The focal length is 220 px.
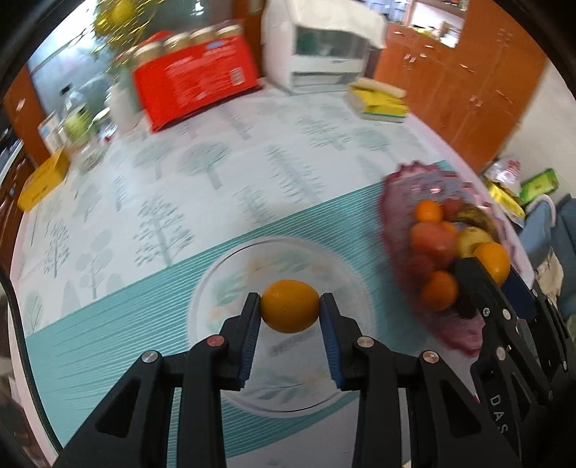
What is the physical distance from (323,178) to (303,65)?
311mm

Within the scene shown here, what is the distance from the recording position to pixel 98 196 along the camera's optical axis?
0.918ft

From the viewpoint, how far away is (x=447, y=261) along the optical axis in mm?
207

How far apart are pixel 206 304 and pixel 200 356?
16.8cm

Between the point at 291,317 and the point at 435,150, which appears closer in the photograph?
the point at 291,317

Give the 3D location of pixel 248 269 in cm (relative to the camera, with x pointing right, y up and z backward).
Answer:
(-4.2, -2.8, -24.3)

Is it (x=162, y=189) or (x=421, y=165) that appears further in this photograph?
(x=162, y=189)

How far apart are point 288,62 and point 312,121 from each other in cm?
16.9

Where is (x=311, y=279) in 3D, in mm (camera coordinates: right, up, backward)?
(28, -39, -243)

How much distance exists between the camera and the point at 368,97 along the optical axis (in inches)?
15.60

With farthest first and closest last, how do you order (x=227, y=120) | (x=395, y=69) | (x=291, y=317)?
(x=395, y=69)
(x=227, y=120)
(x=291, y=317)

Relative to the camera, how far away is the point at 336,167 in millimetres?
334

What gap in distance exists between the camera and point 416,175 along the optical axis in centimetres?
26.3

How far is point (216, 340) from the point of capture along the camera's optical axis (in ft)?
0.24

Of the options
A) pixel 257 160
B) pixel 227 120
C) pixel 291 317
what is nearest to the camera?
pixel 291 317

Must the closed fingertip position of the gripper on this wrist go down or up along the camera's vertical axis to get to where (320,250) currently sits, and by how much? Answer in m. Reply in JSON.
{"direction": "up", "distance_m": 0.028}

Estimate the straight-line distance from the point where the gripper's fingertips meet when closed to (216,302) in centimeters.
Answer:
12.1

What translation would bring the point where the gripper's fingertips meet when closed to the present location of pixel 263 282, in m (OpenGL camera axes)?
(-0.025, -0.006, -0.107)

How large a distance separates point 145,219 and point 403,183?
35.6cm

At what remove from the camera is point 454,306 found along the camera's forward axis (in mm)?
204

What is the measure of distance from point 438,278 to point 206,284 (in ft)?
0.84

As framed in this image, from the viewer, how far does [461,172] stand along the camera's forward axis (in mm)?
383

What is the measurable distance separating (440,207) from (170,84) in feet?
1.69

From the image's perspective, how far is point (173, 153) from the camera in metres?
0.33

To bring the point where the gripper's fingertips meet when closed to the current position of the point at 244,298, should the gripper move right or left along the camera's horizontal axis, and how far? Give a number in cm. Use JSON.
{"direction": "left", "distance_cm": 4.4}

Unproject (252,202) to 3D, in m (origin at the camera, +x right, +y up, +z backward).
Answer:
(-0.045, 0.055, -0.288)

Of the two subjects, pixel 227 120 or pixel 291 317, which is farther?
pixel 227 120
